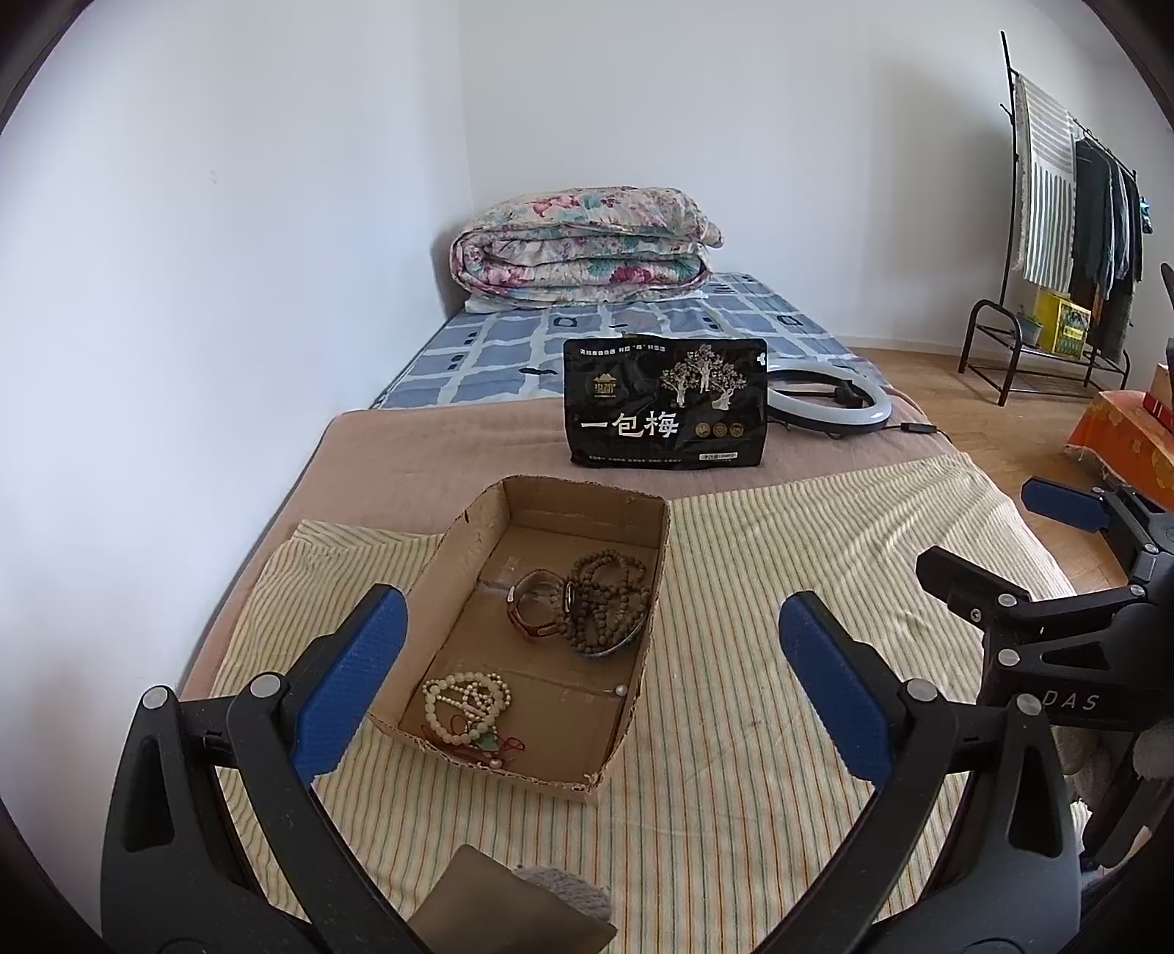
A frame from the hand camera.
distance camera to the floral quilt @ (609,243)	111.5 cm
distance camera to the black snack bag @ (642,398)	51.1 cm
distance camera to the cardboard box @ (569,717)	28.3 cm
